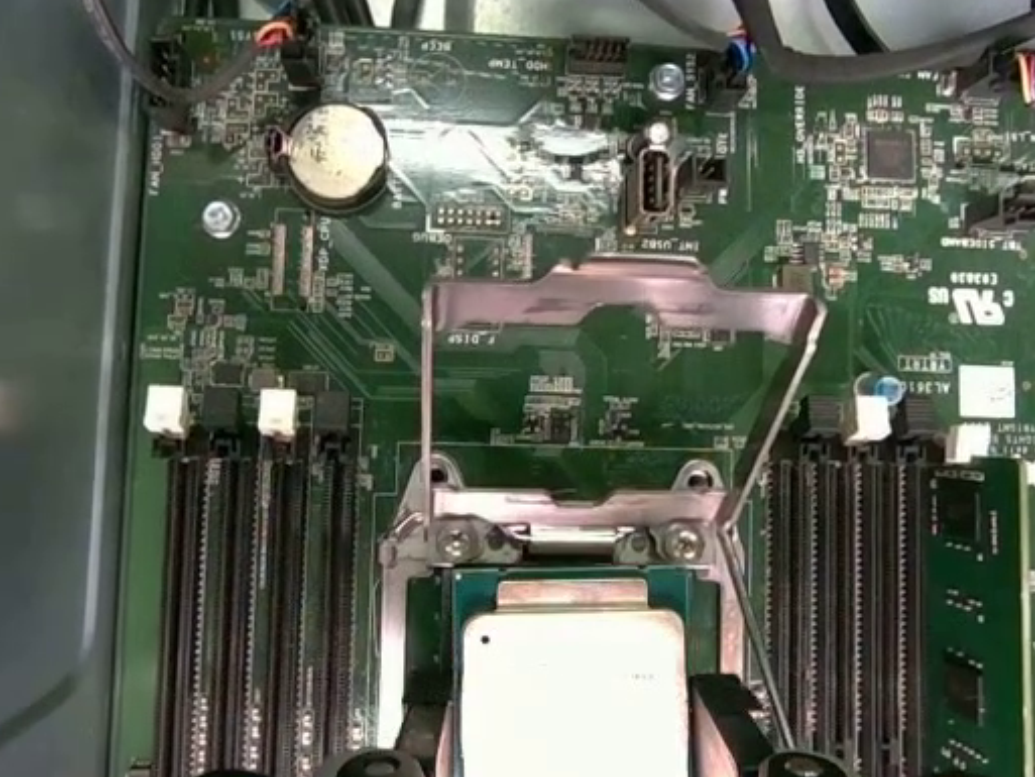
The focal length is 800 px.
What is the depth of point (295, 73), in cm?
16.3
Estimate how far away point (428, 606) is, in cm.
16.2
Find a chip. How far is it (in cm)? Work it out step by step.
Location: (888, 148)
Endpoints: (891, 130), (891, 180)
Size in pixels = 180 − 130 = 50 px
Actual size ≈ 1.2 cm
Distance from the camera = focal length × actual size / size in pixels = 800 × 1.2 / 50 = 19.2 cm
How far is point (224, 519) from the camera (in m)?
0.159
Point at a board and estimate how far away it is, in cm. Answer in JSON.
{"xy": [848, 194], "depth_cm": 17.9}
